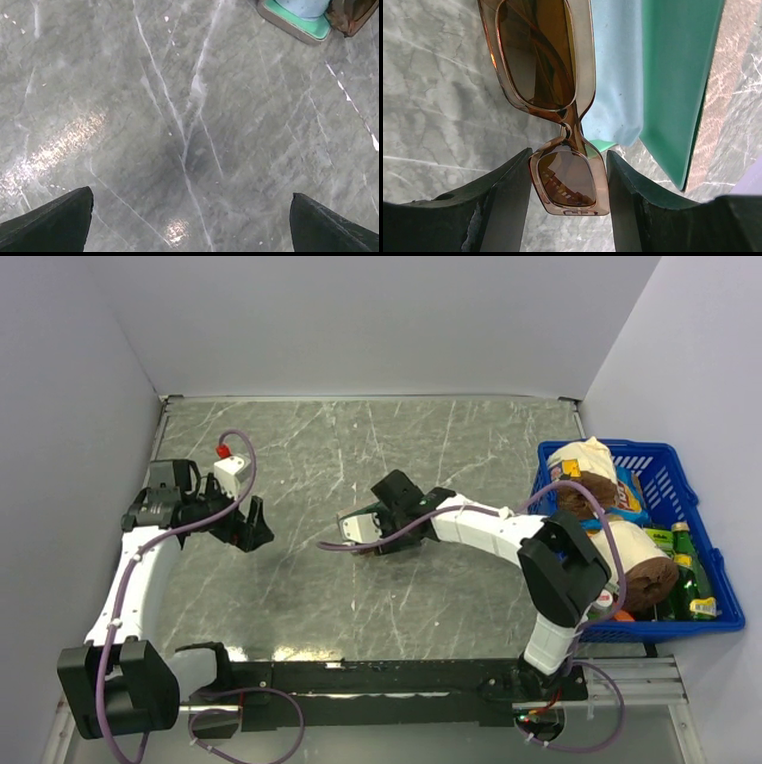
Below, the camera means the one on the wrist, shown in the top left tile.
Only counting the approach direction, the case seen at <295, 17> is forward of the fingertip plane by 0.207 m.
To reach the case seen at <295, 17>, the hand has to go right.
